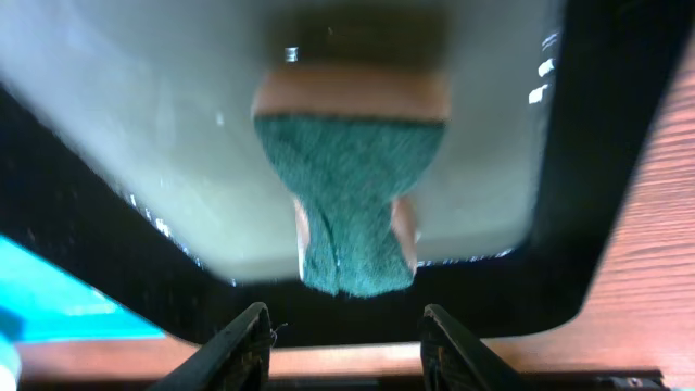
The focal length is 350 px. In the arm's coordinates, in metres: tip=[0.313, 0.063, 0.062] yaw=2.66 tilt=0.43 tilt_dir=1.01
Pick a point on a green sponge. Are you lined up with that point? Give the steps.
Green sponge: at (351, 163)
Going straight down, the gripper lands at: (348, 223)
Gap right in the picture ≈ 0.000 m
Gap up in the picture ≈ 0.027 m
Picture right, in the arm's axes = (cos(yaw), sin(yaw)) = (cos(2.66), sin(2.66)) = (-0.886, 0.463)
Picture up, in the arm's axes = (-sin(yaw), cos(yaw)) = (-0.463, -0.886)
Move = gap right · picture right + gap up · picture up = 0.000 · (-0.886, 0.463) + 0.027 · (-0.463, -0.886) = (-0.013, -0.024) m
New position = tip + move = (0.313, 0.063) + (-0.013, -0.024) = (0.300, 0.039) m
Length of the move = √((-0.013)² + (-0.024)²) = 0.027 m
Lined up (within 0.02 m)? 0.027 ≥ 0.02, so no
